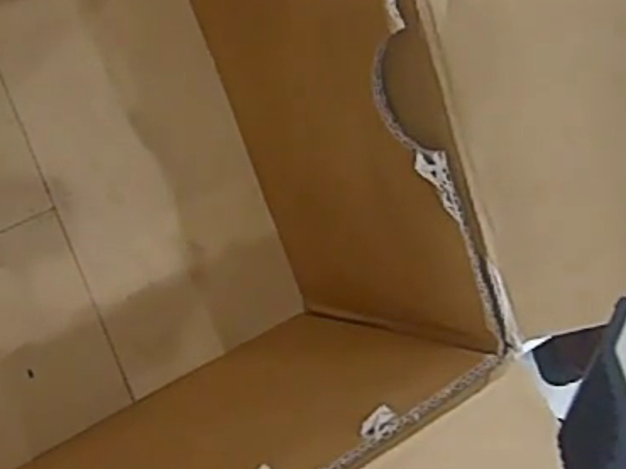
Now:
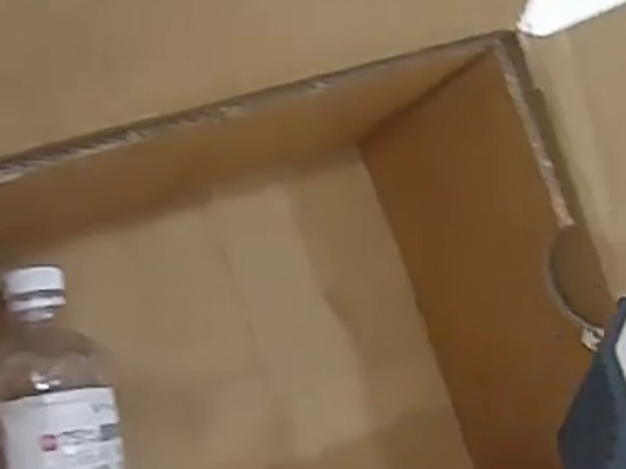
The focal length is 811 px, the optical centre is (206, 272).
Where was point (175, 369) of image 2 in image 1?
out of view
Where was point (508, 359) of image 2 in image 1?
[334, 186]
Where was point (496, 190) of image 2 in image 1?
out of view
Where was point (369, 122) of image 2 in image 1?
out of view
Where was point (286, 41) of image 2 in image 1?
out of view
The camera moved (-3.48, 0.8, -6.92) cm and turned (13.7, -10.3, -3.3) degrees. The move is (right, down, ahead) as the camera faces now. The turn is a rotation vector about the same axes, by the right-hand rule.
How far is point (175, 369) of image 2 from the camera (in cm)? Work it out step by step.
Match in image 1: out of view, so can't triangulate
Depth by eye ~ 46.0 cm
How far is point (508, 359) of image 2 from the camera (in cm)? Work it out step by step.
Match in image 1: (334, 186)
Lens distortion: small
With the camera's turn undone = (334, 186) rotated by (-13.7, 10.3, 3.3) degrees = (490, 394)
Disparity in y = 394 - 359 = 35 px
Pixels from centre = 394 - 272 = 122 px
Depth = (focal length * move down - pixels from centre * move ahead) / disparity = (811 * 0.8 - 122 * (-6.92)) / 35 = (648.8 - (-844.24)) / 35 = 1493.04 / 35 = 42.7 cm
